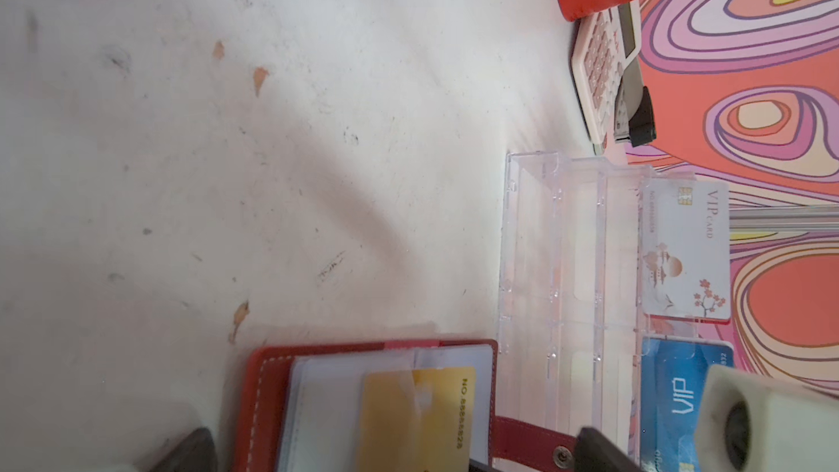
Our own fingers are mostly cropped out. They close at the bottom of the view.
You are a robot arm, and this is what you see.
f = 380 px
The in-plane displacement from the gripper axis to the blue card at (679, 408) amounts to 19 centimeters right and 12 centimeters down.
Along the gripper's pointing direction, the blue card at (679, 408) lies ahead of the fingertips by 11 centimeters.
